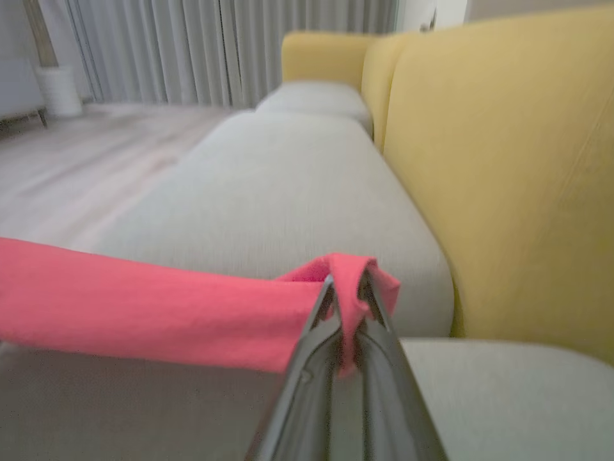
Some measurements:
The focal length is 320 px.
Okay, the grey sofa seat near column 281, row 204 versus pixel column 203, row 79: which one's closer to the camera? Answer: That's the grey sofa seat near column 281, row 204.
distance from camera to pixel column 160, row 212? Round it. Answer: Depth: 55cm.
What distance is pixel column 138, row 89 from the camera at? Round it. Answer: Looks like 339cm.
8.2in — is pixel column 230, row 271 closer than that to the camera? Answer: no
